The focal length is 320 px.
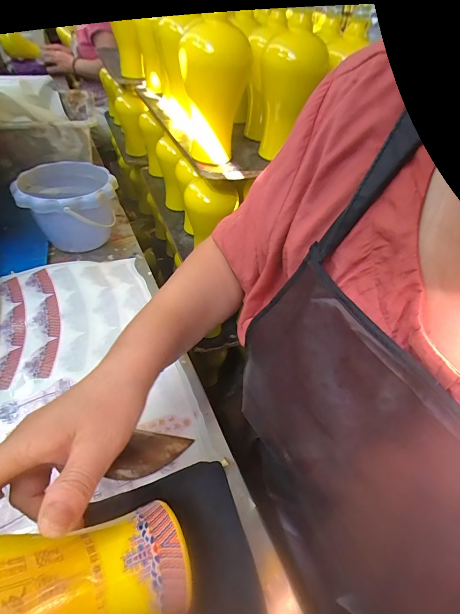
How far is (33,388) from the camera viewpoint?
1.262 feet

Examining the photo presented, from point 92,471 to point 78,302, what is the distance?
1.124ft

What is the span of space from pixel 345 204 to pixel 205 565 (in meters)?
0.301

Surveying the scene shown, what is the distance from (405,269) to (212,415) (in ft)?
0.898

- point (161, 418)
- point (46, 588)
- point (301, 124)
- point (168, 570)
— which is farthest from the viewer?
point (161, 418)

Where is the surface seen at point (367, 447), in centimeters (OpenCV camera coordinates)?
(8.5, 8.6, 19.7)

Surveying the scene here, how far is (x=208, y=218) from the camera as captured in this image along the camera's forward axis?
2.080 ft

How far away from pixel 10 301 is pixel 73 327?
0.377 feet

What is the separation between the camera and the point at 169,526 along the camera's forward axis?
0.688ft

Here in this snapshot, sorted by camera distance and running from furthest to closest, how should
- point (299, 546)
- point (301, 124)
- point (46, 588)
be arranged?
point (299, 546), point (301, 124), point (46, 588)

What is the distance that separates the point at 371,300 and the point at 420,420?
0.254 feet

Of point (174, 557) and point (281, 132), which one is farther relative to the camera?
point (281, 132)

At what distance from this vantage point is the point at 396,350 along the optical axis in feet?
0.629

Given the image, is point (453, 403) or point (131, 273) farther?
point (131, 273)

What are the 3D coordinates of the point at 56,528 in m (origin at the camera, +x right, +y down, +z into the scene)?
(-0.092, 0.118, 0.171)

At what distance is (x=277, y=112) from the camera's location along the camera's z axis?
521 millimetres

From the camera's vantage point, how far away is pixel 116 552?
0.188m

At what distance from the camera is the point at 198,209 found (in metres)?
0.621

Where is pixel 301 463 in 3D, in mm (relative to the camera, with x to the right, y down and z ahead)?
(53, 116, 238)

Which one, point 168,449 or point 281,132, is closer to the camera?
point 168,449

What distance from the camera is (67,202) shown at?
19.22 inches

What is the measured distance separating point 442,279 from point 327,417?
11.3 cm

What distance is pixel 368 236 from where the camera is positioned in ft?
0.693
